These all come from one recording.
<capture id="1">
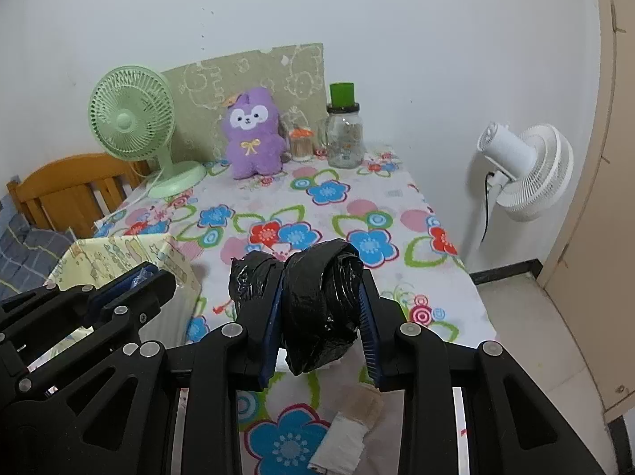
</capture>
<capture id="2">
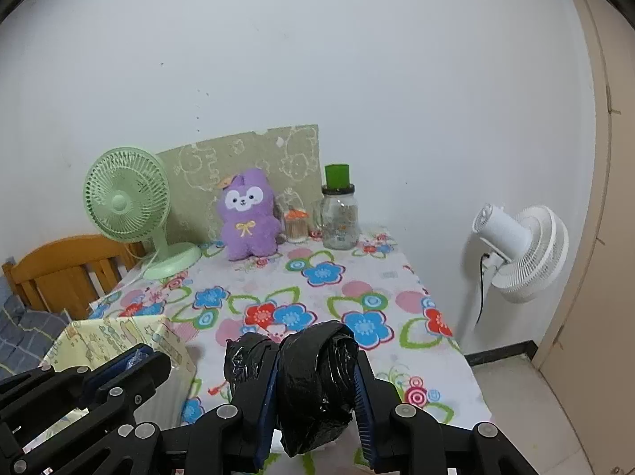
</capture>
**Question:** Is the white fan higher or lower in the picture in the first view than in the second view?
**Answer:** higher

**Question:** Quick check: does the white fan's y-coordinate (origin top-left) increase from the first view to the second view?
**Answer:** yes

